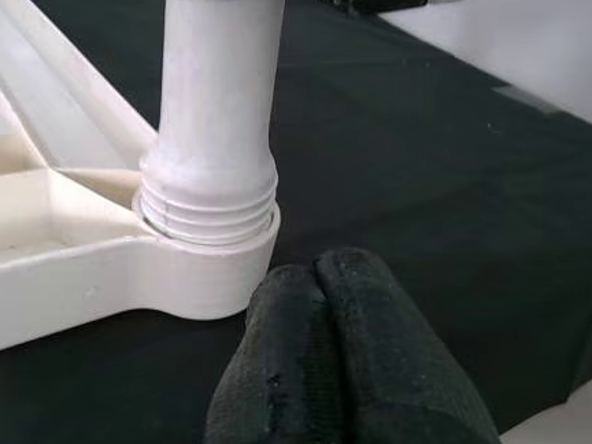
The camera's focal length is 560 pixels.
(1) Between pixel (182, 140) and pixel (118, 435), how far is it? Measure in inches.
Solution: 4 in
(2) Camera-to-pixel (420, 151) range? Measure in inches.
Solution: 16 in
(3) Compute the depth of pixel (14, 440) in camera coordinates. Measure in inches.
Solution: 7 in
(4) Estimate depth: pixel (182, 140). Measure in inches.
Solution: 7 in
(5) What's the range from the camera to pixel (200, 118)? Measure in inches.
Solution: 7 in
(6) For this image, determine the depth of pixel (258, 128). Measure in inches.
Solution: 7 in
